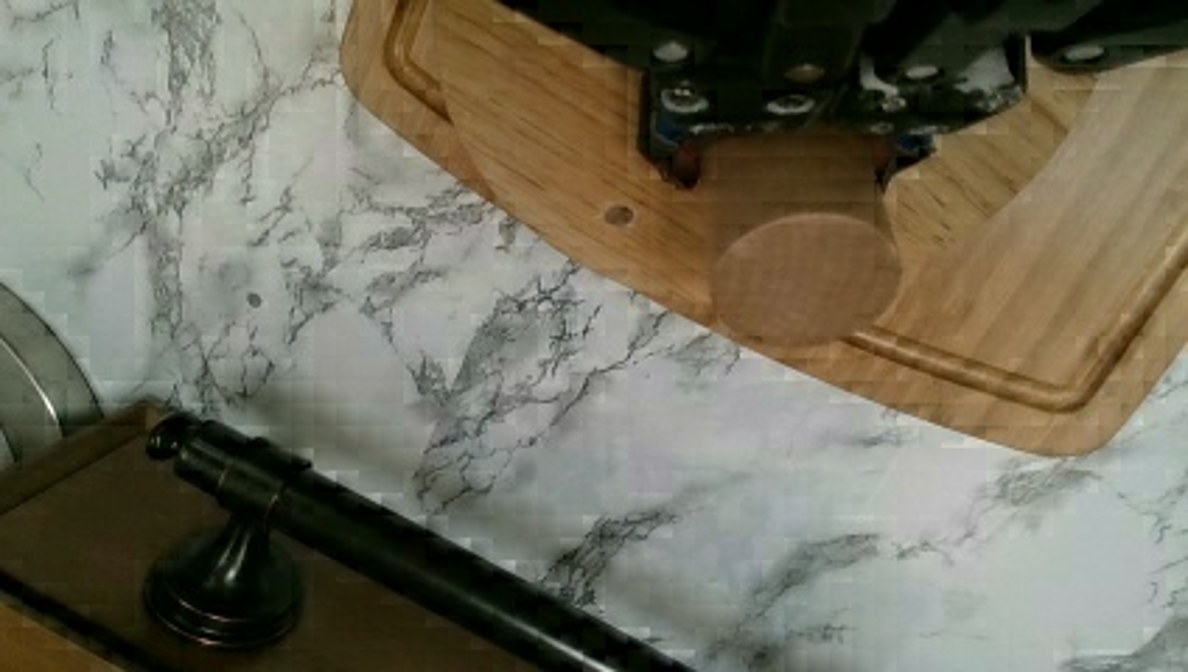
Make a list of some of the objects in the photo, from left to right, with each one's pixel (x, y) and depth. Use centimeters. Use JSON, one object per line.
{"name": "silver metal plate", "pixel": [46, 396], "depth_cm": 37.0}
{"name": "black metal towel holder", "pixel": [231, 586], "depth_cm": 28.4}

